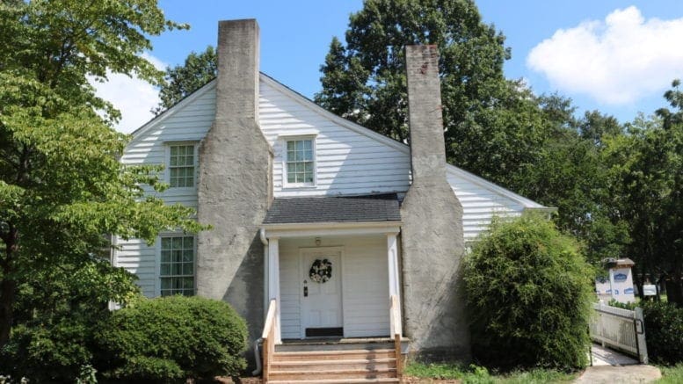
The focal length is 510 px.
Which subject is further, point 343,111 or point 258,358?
point 343,111

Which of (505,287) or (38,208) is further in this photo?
(505,287)

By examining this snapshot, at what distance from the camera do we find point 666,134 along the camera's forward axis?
23.3 meters

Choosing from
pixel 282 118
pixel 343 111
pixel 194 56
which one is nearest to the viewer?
pixel 282 118

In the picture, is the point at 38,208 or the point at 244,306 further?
the point at 244,306

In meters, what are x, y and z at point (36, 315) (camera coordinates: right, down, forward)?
(-11.68, 4.71, 19.50)

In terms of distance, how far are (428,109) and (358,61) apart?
46.5 feet

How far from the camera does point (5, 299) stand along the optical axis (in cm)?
1096

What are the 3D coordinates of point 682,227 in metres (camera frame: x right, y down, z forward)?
(16.59, 1.71, 24.78)

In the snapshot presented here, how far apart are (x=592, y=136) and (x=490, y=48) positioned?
84.8ft

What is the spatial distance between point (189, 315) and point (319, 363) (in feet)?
9.47

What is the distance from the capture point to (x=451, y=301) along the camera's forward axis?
12102 mm

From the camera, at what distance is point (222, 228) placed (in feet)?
41.8

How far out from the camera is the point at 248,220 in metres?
12.8

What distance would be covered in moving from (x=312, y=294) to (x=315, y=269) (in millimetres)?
648

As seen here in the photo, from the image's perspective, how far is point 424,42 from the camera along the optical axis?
84.8 feet

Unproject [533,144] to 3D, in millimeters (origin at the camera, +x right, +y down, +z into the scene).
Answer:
(9145, -2265, 24312)

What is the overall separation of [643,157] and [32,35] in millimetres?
25419

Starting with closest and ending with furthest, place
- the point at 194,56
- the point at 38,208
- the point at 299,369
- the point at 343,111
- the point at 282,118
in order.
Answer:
1. the point at 38,208
2. the point at 299,369
3. the point at 282,118
4. the point at 343,111
5. the point at 194,56

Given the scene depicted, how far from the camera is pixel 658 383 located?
29.7 feet

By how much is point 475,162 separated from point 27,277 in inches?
755

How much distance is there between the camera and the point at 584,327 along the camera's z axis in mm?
11109

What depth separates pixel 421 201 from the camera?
41.2ft
